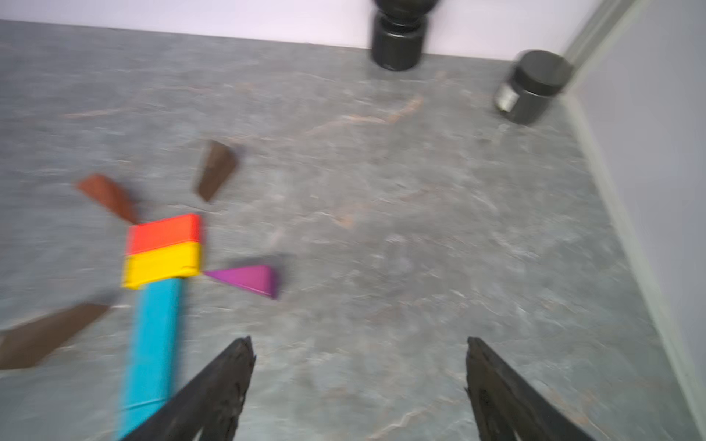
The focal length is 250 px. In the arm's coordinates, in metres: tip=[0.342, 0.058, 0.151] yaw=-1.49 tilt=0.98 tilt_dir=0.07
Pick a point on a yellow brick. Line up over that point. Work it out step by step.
Yellow brick: at (167, 262)
Spot straight below the gripper: (350, 362)
Gap right in the image: about -0.176 m
Gap up in the image: about 0.075 m
Image right, in the arm's axes = (cos(yaw), sin(yaw)) = (cos(-1.49), sin(-1.49)) = (0.081, -0.997)
Image up, in the arm's axes = (-sin(yaw), cos(yaw)) = (0.997, 0.081)
Move = gap right * image right + gap up * image up = -0.176 * (0.081, -0.997) + 0.075 * (0.997, 0.081) = (0.061, 0.182) m
Goal = tip + move = (0.342, 0.058) + (0.061, 0.182) = (0.403, 0.240) m
Distance to move = sqrt(0.061^2 + 0.182^2) = 0.192 m
Lined up before moving (within 0.02 m)? 0.192 >= 0.02, so no
